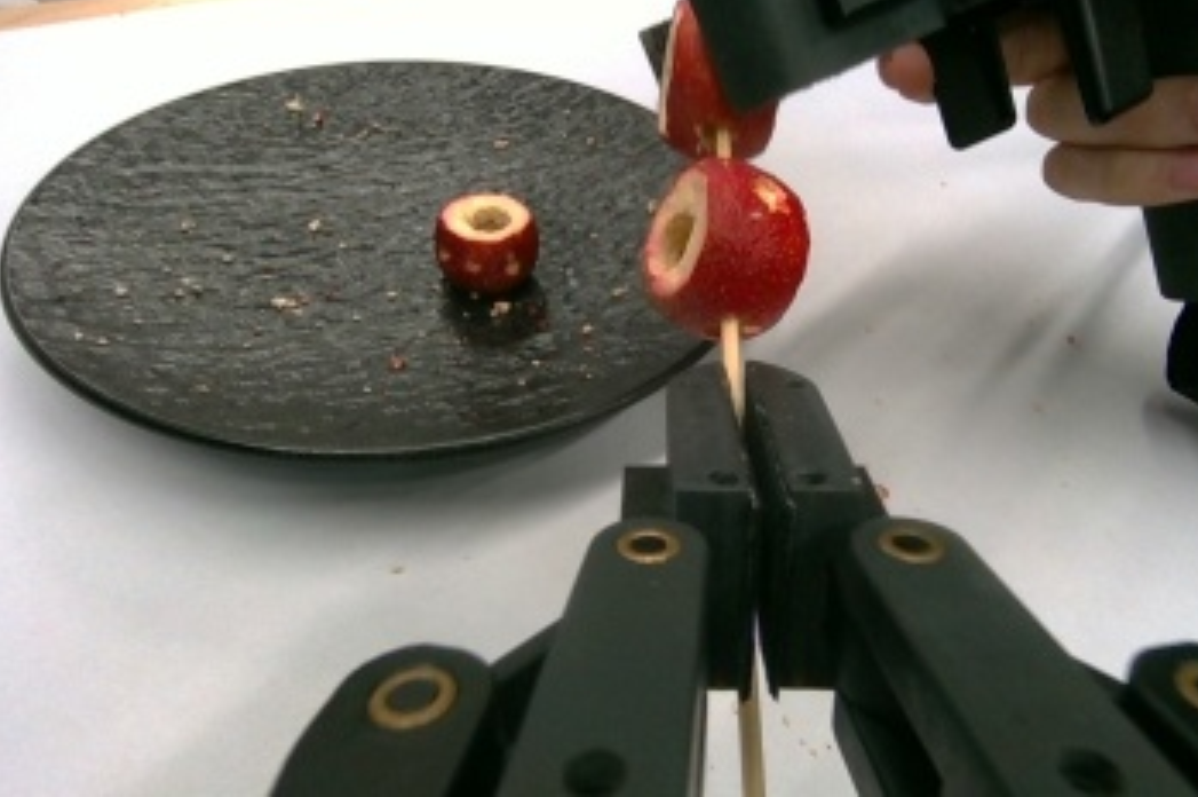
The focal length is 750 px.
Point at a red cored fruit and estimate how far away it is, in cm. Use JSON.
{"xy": [726, 245], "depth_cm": 10.1}
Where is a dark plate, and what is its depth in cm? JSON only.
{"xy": [228, 293], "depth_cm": 20.4}
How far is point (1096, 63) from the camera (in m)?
0.137
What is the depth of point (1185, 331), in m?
0.229
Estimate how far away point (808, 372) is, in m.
0.226
